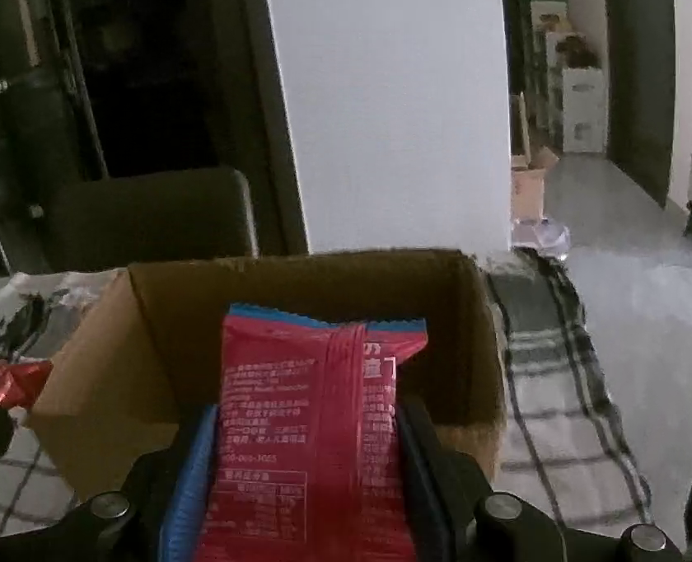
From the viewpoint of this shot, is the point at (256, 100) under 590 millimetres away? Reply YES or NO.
NO
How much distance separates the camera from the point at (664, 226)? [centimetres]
217.9 centimetres
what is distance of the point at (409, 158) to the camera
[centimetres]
135.3 centimetres
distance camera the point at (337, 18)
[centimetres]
117.6 centimetres
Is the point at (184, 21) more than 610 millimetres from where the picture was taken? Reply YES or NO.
YES
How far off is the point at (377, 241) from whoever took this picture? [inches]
58.6 inches
